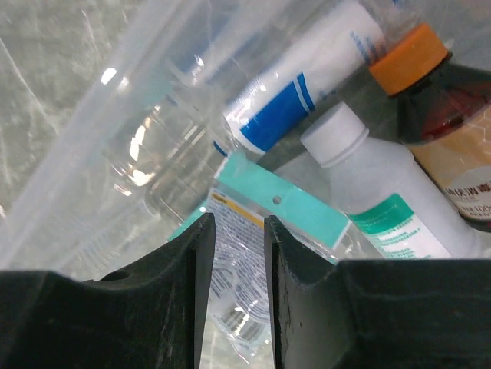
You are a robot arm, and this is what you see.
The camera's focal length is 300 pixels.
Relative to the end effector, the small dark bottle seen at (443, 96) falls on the right.
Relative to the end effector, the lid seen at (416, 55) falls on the right.
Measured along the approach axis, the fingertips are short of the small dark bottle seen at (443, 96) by 3.1 cm.
